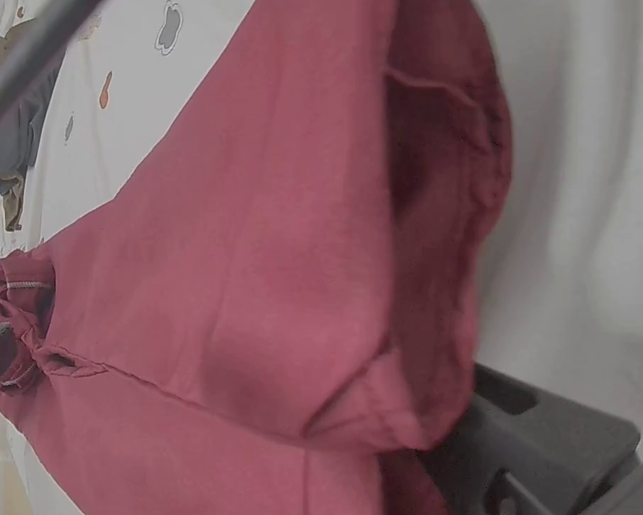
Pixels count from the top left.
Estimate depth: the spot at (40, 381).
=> 32.9 cm.
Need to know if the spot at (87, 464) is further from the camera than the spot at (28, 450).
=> No.
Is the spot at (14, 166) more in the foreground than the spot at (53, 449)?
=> No.
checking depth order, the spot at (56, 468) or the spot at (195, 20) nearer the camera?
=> The spot at (195, 20).
